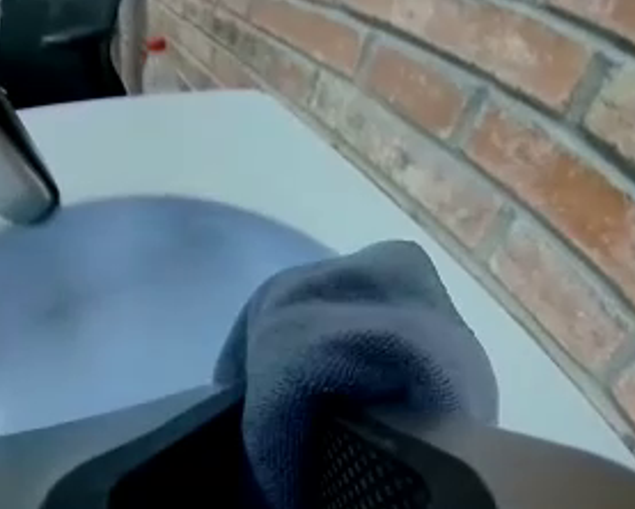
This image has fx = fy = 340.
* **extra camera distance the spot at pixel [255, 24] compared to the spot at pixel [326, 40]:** 0.090 metres
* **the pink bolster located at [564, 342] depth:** Pink bolster not found
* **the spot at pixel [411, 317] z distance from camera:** 0.100 metres
